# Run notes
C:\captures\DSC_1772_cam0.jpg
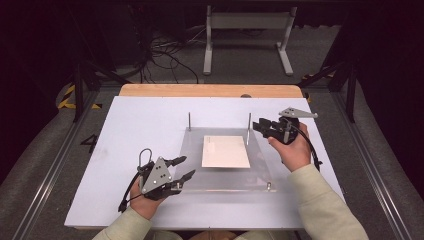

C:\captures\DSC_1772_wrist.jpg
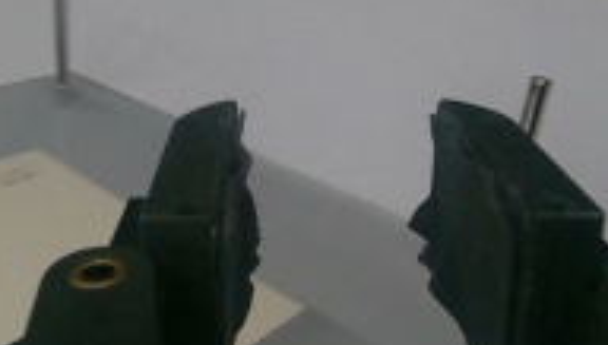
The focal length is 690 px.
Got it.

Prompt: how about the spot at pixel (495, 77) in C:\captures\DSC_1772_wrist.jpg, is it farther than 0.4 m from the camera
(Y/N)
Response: N

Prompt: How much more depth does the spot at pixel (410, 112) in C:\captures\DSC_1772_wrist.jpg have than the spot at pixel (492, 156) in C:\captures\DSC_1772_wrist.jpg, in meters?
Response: By about 0.20 m.

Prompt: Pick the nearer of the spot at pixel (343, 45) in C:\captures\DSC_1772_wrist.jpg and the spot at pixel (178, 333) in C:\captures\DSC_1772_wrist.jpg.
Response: The spot at pixel (178, 333) in C:\captures\DSC_1772_wrist.jpg is closer.

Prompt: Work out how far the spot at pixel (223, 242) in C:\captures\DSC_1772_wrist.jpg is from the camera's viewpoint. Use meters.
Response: Roughly 0.07 m.

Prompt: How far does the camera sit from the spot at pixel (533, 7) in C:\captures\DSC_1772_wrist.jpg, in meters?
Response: Around 0.31 m.

